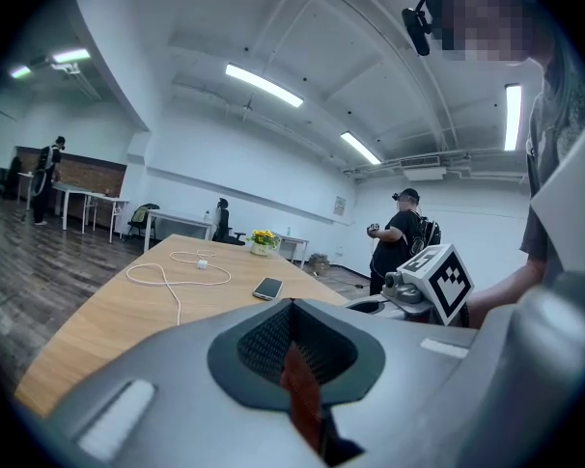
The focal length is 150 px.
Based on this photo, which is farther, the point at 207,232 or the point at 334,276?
the point at 334,276

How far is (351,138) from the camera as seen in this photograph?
2259 mm

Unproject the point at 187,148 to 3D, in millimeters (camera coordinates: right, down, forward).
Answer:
(-2092, -1701, 2257)

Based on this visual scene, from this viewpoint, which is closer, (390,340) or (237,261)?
(390,340)

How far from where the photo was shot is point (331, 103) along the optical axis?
2.14 m

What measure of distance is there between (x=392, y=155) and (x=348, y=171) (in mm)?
1352

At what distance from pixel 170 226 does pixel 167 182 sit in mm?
892

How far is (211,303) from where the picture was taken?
34.1 centimetres

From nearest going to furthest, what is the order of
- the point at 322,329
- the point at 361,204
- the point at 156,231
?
1. the point at 322,329
2. the point at 156,231
3. the point at 361,204

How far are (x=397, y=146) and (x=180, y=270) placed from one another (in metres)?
4.35

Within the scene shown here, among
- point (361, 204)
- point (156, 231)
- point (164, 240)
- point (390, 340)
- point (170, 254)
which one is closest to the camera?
point (390, 340)

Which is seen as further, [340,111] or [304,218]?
[304,218]

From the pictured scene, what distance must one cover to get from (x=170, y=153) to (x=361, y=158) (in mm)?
4653

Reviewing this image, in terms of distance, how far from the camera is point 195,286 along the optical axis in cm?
39.2

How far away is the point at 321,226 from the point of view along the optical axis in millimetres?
4264

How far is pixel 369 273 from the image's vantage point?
376.3 centimetres

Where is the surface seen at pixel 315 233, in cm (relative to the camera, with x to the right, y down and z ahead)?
(65.6, -2.7, 418.6)

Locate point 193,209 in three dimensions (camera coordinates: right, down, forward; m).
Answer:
(-2.066, -0.491, 2.672)

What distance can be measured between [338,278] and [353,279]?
52.7cm

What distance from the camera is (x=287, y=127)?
2.74 m

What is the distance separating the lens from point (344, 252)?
4.69 metres

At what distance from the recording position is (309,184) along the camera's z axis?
3.76 metres

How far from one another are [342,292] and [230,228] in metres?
2.59
